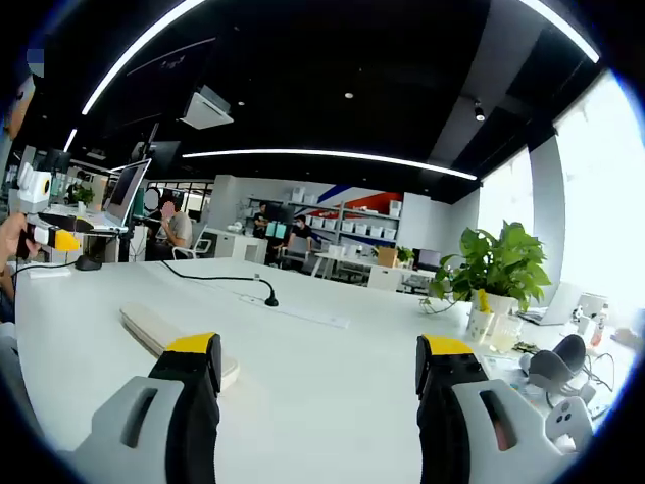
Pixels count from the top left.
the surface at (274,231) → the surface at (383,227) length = 2.5 m.
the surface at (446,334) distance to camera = 0.5 m.
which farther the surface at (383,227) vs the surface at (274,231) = The surface at (383,227).
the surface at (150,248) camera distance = 1.8 m.
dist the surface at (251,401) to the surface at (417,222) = 5.0 m.
